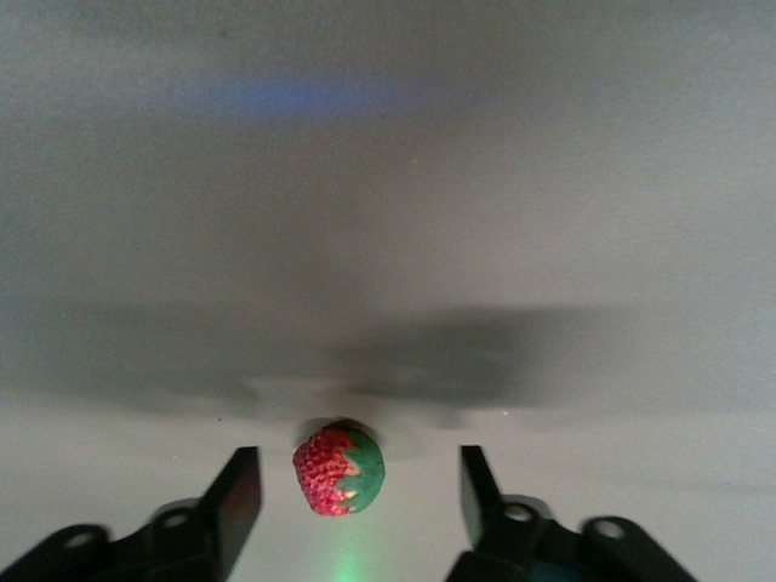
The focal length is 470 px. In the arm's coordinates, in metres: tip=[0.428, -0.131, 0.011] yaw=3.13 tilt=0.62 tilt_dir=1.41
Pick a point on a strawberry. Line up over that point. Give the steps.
Strawberry: at (341, 469)
Where the gripper would land: (367, 415)
Gap right in the picture ≈ -0.008 m
Gap up in the picture ≈ -0.006 m
Picture right, in the arm's axes = (cos(yaw), sin(yaw)) = (cos(3.13), sin(3.13)) = (-1.000, 0.012)
Picture up, in the arm's axes = (-sin(yaw), cos(yaw)) = (-0.012, -1.000)
Move = gap right × picture right + gap up × picture up = -0.008 × (-1.000, 0.012) + (-0.006) × (-0.012, -1.000) = (0.008, 0.006) m
Target = tip + move = (0.428, -0.131) + (0.008, 0.006) = (0.436, -0.125) m
Distance to move = √(0.008² + 0.006²) = 0.010 m
Lined up before moving (within 0.02 m)? 0.010 < 0.02, so yes
